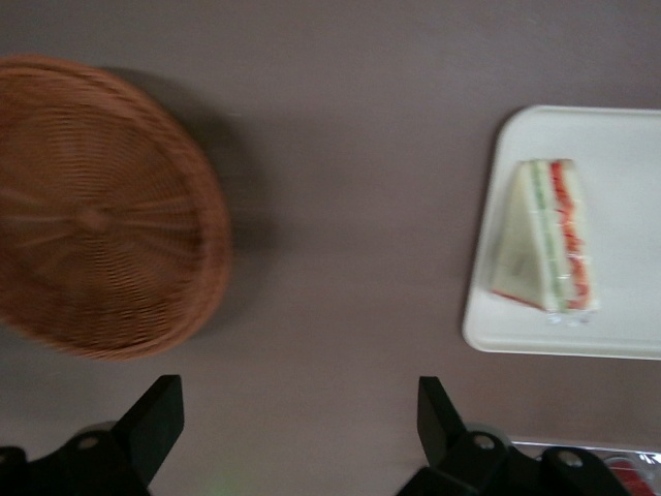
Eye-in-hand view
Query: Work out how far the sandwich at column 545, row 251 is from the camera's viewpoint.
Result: Around 0.332 meters.
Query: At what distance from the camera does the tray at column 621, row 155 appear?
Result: It's 0.376 meters away.
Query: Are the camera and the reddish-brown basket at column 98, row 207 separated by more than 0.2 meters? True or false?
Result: true
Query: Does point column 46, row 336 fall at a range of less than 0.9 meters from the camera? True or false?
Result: true
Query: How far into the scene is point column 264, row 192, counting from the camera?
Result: It's roughly 0.402 meters from the lens.
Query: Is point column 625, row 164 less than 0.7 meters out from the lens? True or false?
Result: true
